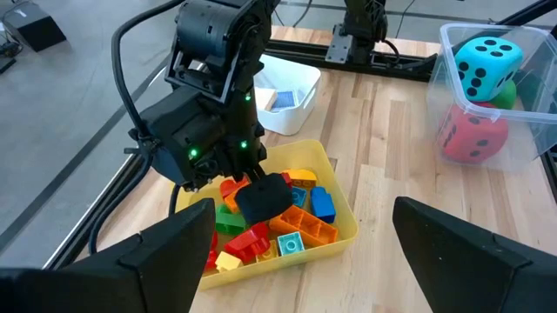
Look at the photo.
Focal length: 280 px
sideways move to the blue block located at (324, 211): right: 0.056 metres
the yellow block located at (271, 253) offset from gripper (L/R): left: 0.024 metres
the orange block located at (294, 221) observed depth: 0.416 metres
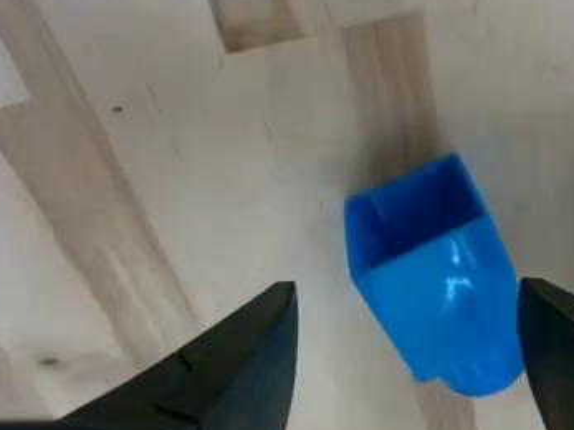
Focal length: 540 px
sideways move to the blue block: right: 0.003 metres
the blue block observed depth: 0.114 metres
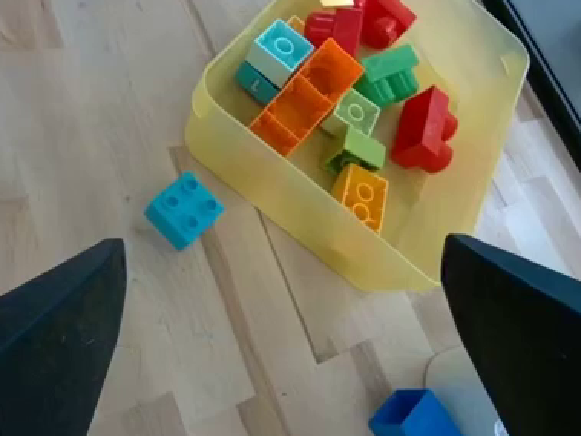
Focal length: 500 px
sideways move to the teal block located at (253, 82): left: 0.008 metres
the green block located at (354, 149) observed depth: 0.337 metres
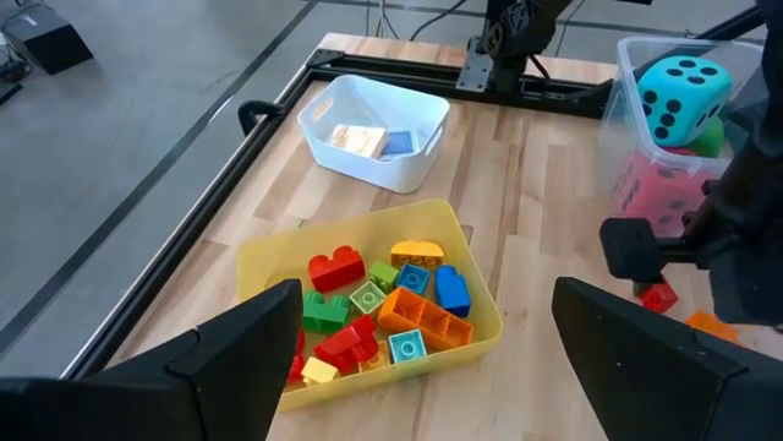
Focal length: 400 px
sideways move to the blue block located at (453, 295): right: 0.053 metres
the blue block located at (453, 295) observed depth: 0.439 metres
